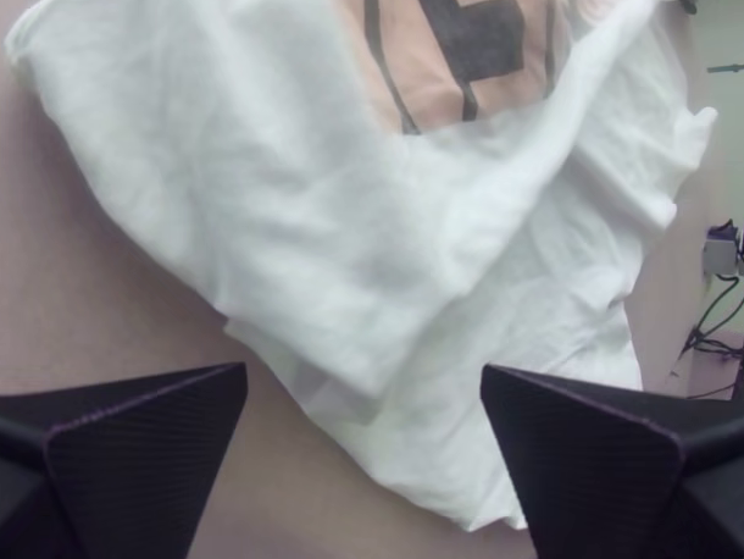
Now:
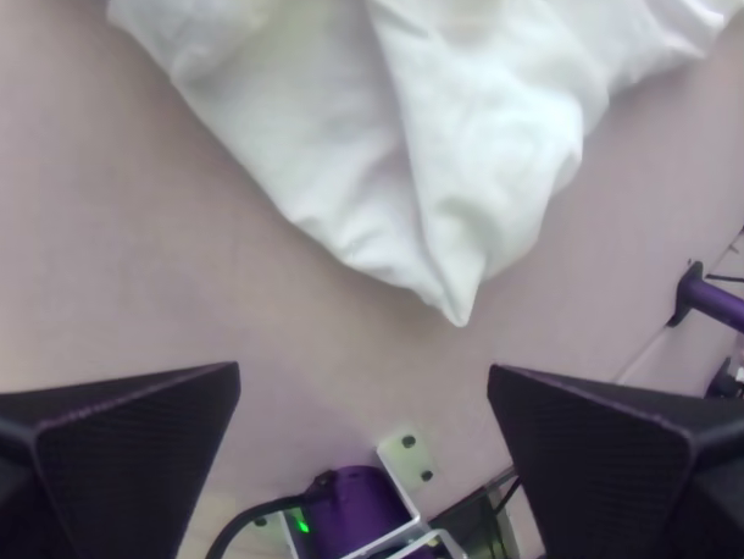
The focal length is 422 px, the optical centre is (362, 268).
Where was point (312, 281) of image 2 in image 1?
[378, 512]
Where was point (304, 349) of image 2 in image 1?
[368, 557]
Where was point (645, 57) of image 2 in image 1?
[619, 279]
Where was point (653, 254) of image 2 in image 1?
hidden
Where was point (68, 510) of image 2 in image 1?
on the gripper
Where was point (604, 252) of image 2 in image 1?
hidden
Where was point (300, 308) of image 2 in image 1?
[368, 531]
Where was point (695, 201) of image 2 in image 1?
[643, 356]
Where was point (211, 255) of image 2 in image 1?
[306, 511]
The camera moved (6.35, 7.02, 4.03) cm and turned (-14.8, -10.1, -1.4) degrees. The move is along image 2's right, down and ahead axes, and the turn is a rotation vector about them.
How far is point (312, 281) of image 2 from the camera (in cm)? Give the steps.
Same point in image 1: (378, 512)
Lens distortion: too large to triangulate
Estimated depth ≈ 17.6 cm
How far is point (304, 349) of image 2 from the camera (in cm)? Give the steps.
Same point in image 1: (368, 557)
Lens distortion: too large to triangulate
Estimated depth ≈ 18.6 cm
